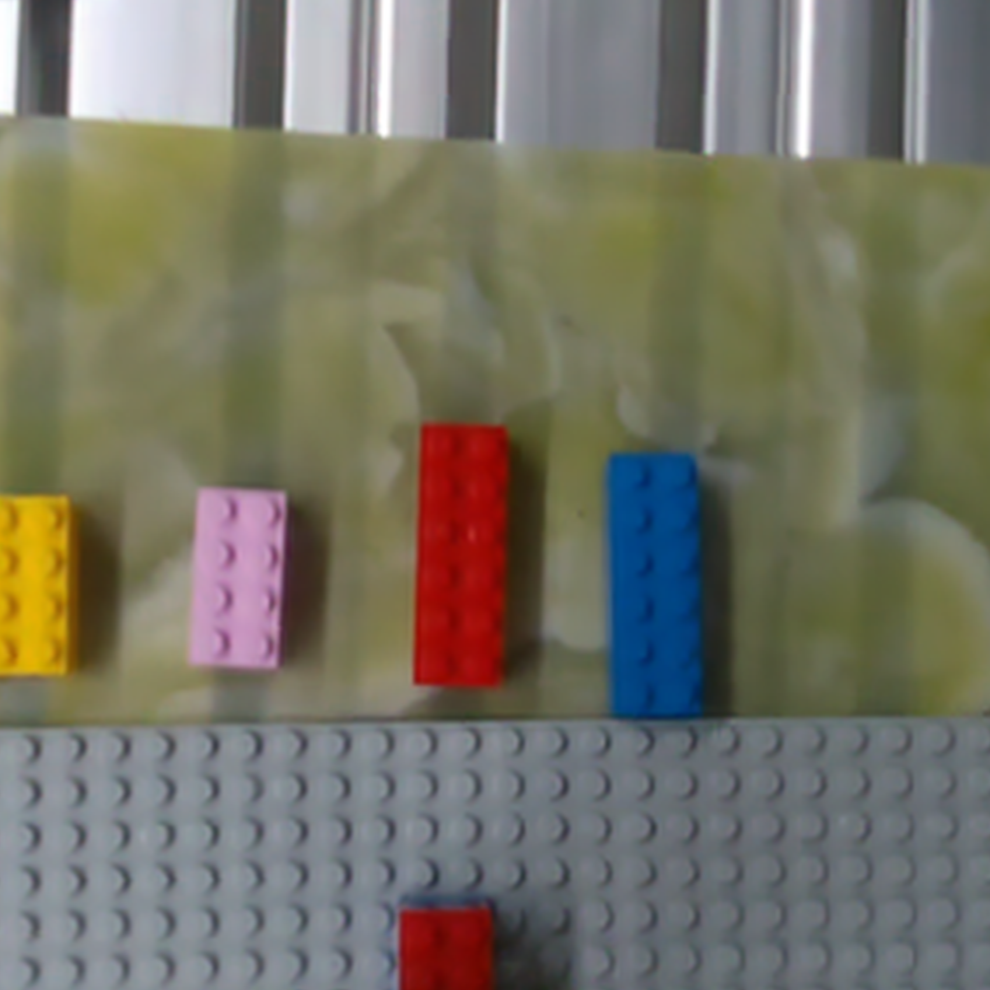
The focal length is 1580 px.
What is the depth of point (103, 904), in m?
0.28
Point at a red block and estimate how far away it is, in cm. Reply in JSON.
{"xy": [460, 449], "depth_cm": 27.6}
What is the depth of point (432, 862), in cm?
28.2
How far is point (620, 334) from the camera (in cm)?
28.9
